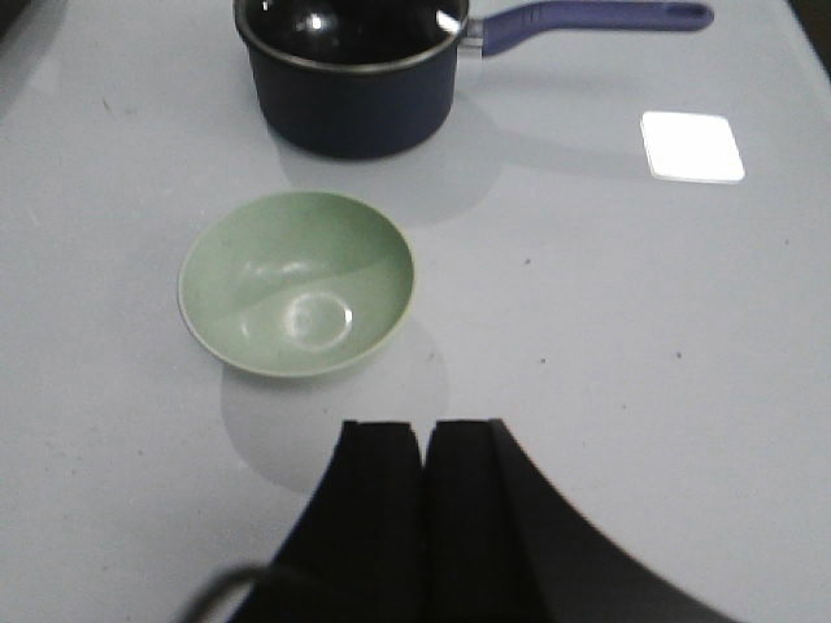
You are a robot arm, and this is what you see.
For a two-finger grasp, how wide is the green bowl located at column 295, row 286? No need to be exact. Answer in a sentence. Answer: The physical width of the green bowl located at column 295, row 286 comes out to 14 cm.
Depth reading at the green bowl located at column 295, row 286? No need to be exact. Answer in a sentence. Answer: From where the picture was taken, the green bowl located at column 295, row 286 is about 44 cm away.
